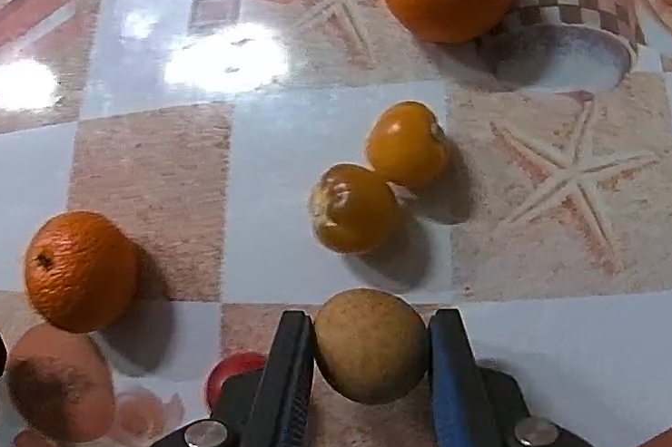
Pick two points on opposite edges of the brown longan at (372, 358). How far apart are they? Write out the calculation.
Real size ≈ 2.5 cm
Endpoints: (366, 288), (377, 404)
Size in pixels = √((377 − 366)² + (404 − 288)²) = 117 px
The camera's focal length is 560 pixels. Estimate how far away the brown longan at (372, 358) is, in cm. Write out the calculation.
Depth = focal length × real size ÷ size in pixels = 560 × 2.5 ÷ 117 = 12.0 cm
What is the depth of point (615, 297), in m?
0.13
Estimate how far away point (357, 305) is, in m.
0.12
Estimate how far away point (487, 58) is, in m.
0.16
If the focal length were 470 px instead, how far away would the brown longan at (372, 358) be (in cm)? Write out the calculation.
Depth = focal length × real size ÷ size in pixels = 470 × 2.5 ÷ 117 = 10.0 cm
